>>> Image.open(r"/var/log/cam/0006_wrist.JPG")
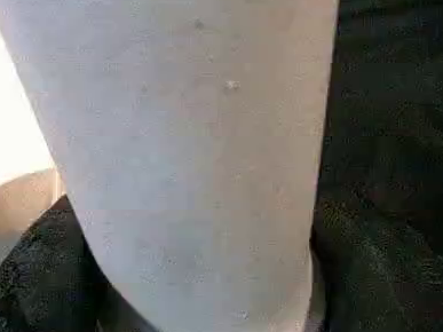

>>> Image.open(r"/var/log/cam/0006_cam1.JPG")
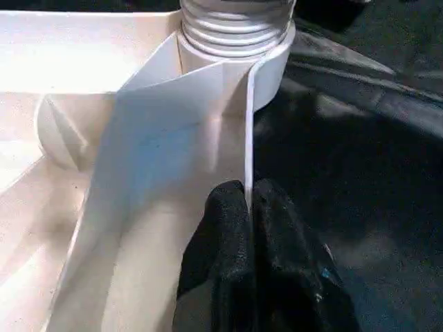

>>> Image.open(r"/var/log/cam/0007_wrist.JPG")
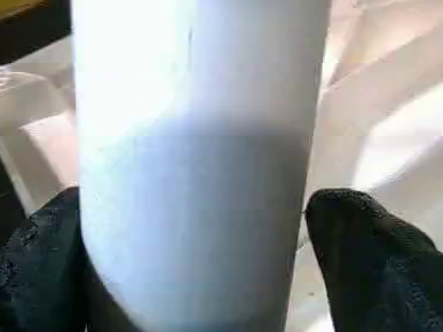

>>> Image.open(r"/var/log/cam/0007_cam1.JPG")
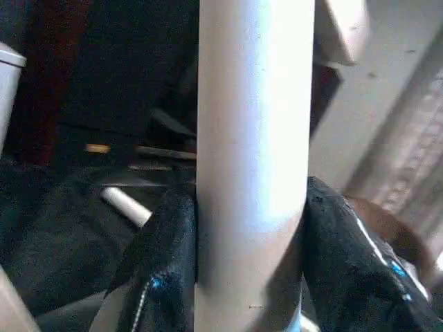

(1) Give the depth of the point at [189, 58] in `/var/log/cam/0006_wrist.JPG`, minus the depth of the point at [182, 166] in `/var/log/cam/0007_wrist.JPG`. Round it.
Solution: -2 cm
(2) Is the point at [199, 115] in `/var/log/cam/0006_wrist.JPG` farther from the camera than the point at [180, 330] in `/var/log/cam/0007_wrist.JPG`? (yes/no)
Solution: no
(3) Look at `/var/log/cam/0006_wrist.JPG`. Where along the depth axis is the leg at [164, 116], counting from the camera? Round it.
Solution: 5 cm
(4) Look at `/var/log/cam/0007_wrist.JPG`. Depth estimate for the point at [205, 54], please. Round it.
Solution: 7 cm
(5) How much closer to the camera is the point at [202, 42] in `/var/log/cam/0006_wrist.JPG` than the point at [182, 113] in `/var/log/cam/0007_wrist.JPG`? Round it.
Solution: 2 cm
